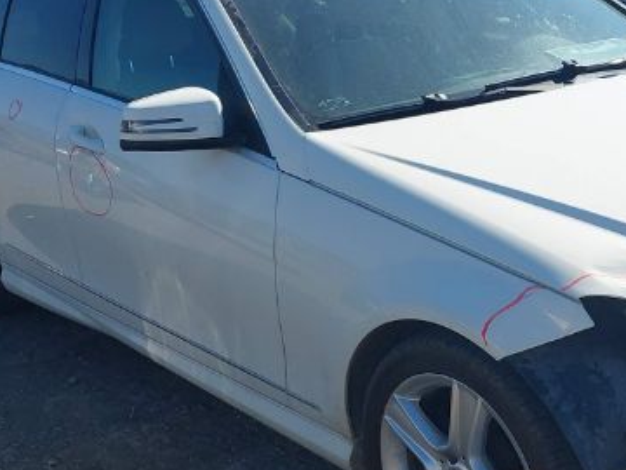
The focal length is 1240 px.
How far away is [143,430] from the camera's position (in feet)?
14.9

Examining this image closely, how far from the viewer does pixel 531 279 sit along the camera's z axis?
2819 millimetres

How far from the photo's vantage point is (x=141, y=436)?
451cm

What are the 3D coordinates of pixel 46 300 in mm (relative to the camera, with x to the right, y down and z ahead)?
(-1034, 253, 5014)

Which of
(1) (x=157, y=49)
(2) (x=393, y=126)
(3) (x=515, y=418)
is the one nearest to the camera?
(3) (x=515, y=418)

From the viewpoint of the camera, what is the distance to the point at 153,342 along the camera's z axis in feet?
14.0

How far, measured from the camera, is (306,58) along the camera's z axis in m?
3.83

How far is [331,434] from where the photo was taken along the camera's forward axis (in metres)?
3.52

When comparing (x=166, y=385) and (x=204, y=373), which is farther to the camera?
(x=166, y=385)

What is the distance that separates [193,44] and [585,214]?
1584 mm

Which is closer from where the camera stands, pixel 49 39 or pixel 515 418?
pixel 515 418

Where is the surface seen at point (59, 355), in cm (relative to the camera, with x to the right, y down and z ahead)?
(-104, 50, 530)

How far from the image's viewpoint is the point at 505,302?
283 centimetres

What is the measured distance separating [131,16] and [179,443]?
58.9 inches

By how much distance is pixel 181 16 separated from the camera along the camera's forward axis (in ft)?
13.5

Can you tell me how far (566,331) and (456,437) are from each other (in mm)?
494

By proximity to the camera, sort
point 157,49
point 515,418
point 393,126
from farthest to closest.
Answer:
point 157,49 → point 393,126 → point 515,418

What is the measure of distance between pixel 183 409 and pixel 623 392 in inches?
88.9

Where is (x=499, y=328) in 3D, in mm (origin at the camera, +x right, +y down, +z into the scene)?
(425, 212, 2807)

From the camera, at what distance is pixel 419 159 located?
3.31 m

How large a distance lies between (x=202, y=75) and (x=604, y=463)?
1857 mm

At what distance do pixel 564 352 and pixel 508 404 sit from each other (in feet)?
0.58

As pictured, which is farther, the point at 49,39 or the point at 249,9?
the point at 49,39
